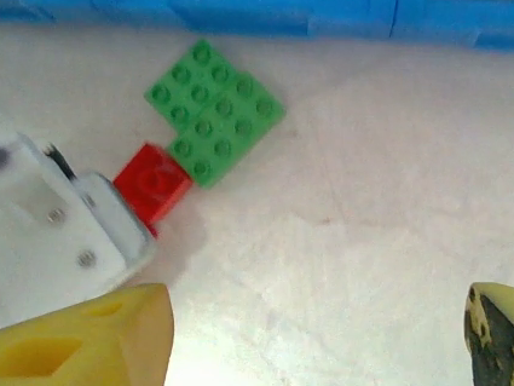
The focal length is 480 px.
[request] Project the fingertip-to-blue bin @ column 394, row 18 vector onto the approach axis: how long is it? Use m. Return JSON.
[reply] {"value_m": 0.161}
[request] gripper has to go left to reach the red lego @ column 152, row 182? Return JSON.
[reply] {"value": true}
[request] By how much should the gripper move forward to bring its tips level with the red lego @ column 152, row 182? Use m. Return JSON.
[reply] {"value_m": 0.154}
[request] How much do I need to move up or down, in my own frame, to center the gripper on the blue bin @ column 394, row 18? Use m. Return JSON. Positive means down.
[reply] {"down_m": -0.019}
[request] Sideways move to line up with the blue bin @ column 394, row 18, please. Use m. Return JSON. Use signs: + is left.
[reply] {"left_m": -0.038}
